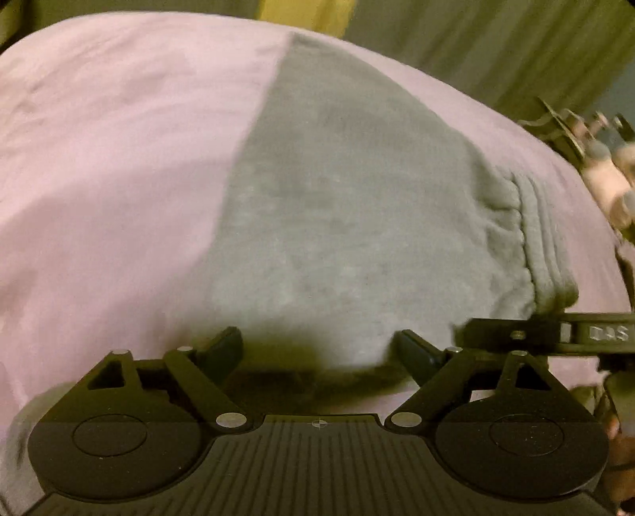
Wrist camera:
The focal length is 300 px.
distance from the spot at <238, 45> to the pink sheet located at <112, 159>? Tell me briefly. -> Looks like 22.6 centimetres.
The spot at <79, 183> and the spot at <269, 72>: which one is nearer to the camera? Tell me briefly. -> The spot at <79, 183> is the nearer one.
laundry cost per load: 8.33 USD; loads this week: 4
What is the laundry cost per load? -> The laundry cost per load is 8.33 USD.
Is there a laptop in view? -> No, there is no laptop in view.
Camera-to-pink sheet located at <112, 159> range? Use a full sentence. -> The camera is 18.0 centimetres from the pink sheet located at <112, 159>.
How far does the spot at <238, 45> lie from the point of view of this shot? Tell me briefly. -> 28.7 centimetres, roughly.
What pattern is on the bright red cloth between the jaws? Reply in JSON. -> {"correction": "the cloth between the jaws is grey, not bright red", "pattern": "none, it looks plain"}
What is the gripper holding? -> The gripper doesn't appear to be holding anything, though its jaws are close to a grey cloth.
